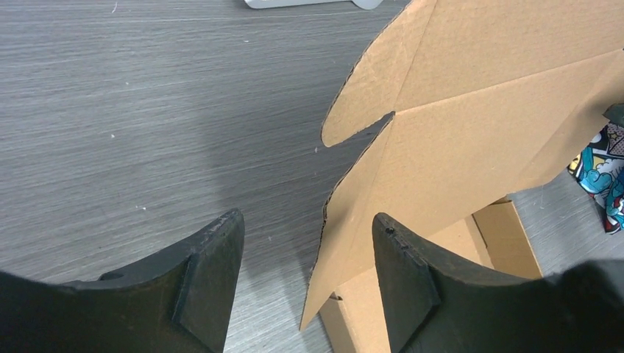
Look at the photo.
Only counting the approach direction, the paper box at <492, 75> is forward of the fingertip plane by 60 millimeters.
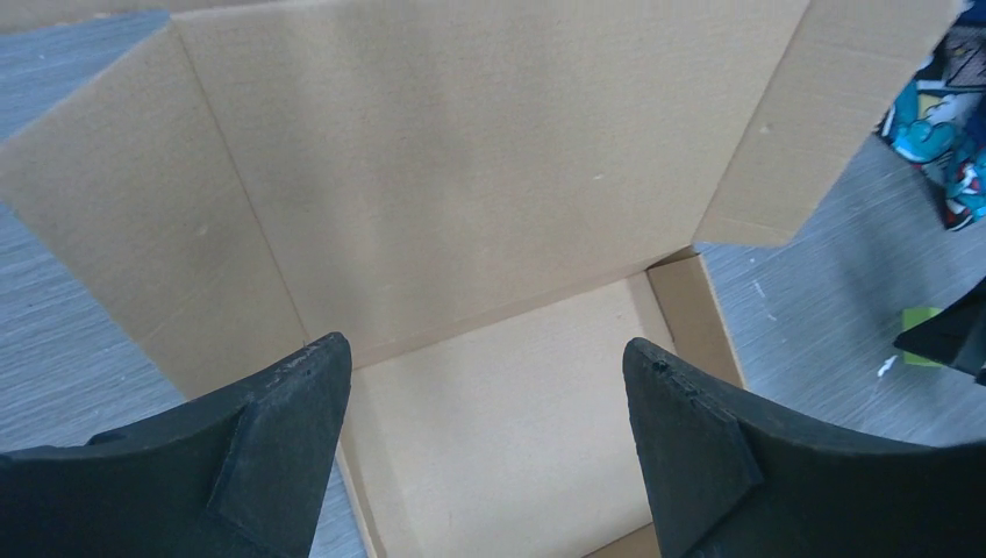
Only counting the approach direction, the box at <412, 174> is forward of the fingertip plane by 79 millimeters.
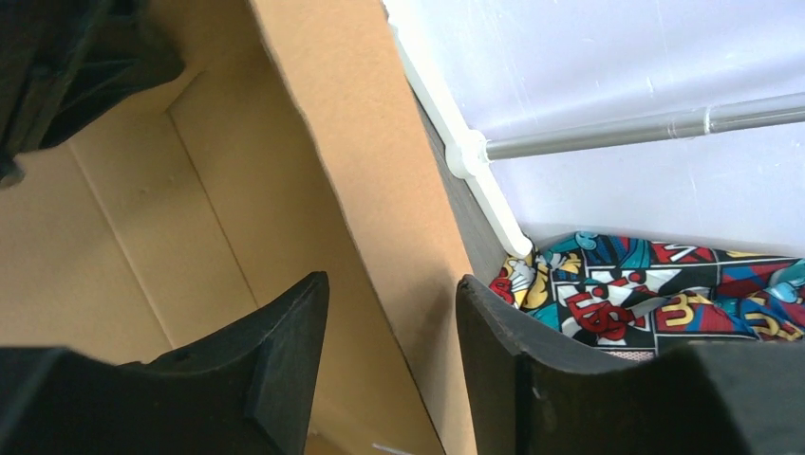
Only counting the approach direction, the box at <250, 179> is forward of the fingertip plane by 86 millimeters.
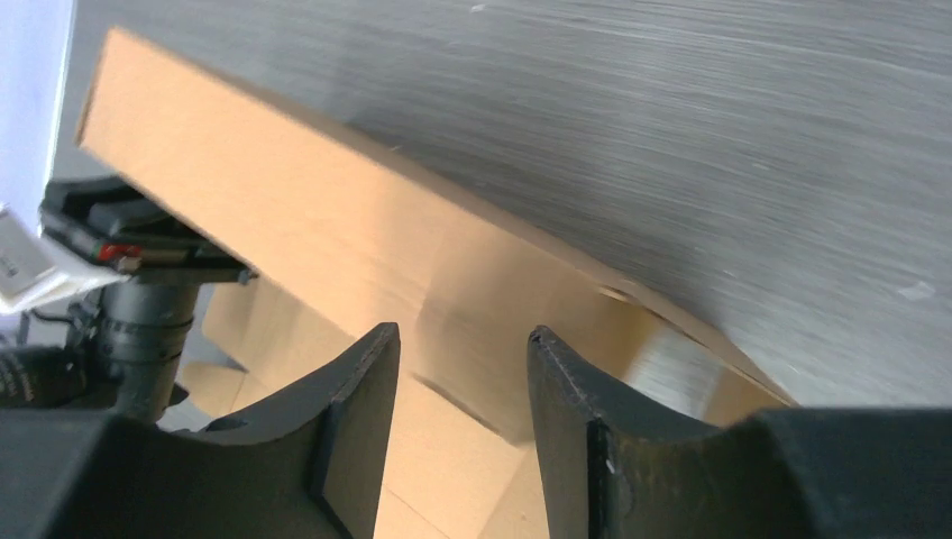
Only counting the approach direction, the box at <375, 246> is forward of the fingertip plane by 37 millimeters.
